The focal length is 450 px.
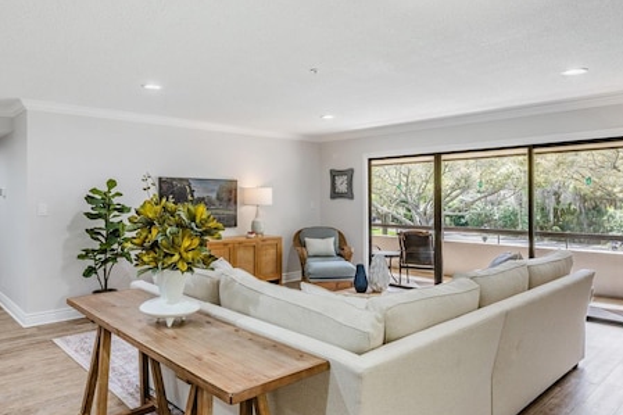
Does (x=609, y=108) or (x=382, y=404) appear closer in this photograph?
(x=382, y=404)

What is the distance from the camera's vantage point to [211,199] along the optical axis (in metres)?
5.84

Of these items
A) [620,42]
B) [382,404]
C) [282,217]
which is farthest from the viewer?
[282,217]

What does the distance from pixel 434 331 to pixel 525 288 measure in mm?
1147

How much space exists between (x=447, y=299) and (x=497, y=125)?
3667 mm

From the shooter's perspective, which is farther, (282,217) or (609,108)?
(282,217)

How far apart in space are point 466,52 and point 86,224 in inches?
160

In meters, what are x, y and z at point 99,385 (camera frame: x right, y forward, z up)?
(-1.06, 2.19, -0.89)

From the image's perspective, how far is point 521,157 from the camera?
515 cm

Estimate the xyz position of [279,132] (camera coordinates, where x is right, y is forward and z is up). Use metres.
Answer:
(-0.47, 6.53, 1.10)

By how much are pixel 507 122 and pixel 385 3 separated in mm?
3393

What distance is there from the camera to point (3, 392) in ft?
9.42

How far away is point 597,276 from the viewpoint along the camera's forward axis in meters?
4.74

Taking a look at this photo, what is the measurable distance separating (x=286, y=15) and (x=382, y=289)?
8.72 ft

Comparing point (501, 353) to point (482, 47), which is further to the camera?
point (482, 47)

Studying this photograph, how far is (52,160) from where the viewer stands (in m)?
4.51

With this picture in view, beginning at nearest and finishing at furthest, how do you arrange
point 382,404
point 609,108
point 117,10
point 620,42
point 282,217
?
1. point 382,404
2. point 117,10
3. point 620,42
4. point 609,108
5. point 282,217

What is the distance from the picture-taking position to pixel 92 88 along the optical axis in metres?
3.89

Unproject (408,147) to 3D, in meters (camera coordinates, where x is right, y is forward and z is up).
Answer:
(1.30, 6.06, 0.80)

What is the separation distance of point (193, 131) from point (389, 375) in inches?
185

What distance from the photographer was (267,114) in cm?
517

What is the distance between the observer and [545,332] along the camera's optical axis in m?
2.77

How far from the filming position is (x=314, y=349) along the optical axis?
170 centimetres
